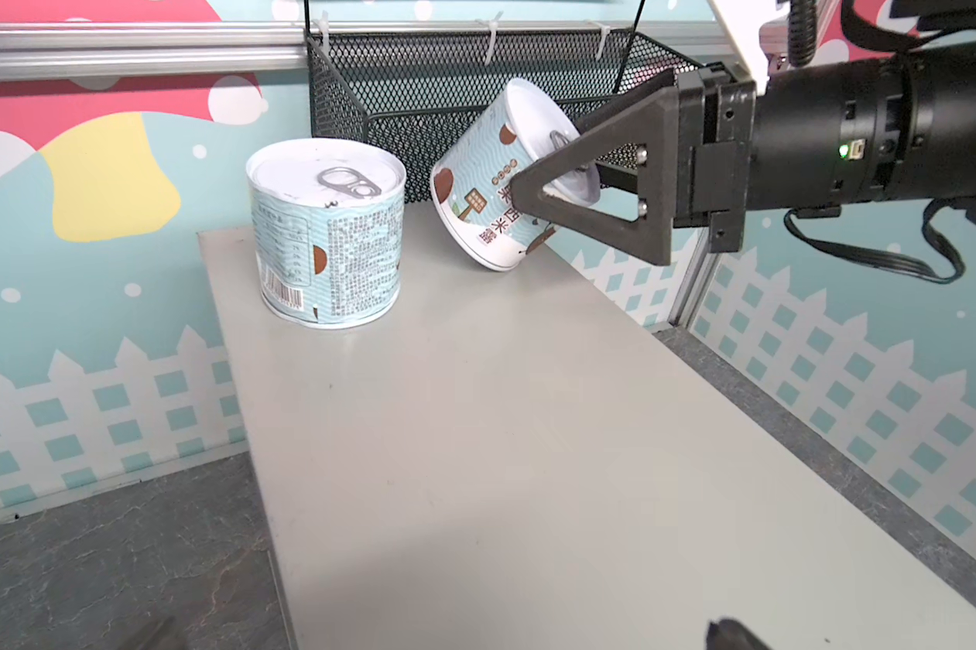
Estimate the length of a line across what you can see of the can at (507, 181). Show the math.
Physical span ≈ 8.6 cm
Endpoints: (456, 239), (566, 116)
Span in the image = √((566 - 456)² + (239 - 116)²) = 165 px
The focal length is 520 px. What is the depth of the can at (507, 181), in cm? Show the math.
Depth = focal length × physical span / span in the image = 520 × 8.6 / 165 = 27.1 cm
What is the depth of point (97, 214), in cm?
47.2
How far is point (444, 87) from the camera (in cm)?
52.7
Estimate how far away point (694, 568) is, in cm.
17.9
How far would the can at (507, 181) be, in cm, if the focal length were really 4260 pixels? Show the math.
Depth = focal length × physical span / span in the image = 4260 × 8.6 / 165 = 222.0 cm
